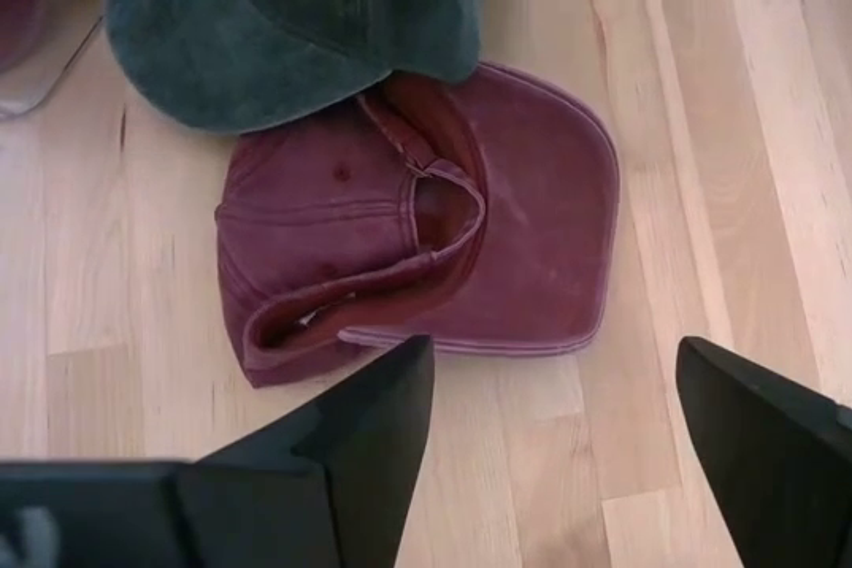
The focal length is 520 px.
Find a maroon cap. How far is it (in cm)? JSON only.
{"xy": [421, 222], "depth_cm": 28.2}
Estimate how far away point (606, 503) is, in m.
0.281
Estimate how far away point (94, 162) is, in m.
0.289
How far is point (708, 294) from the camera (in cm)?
30.6
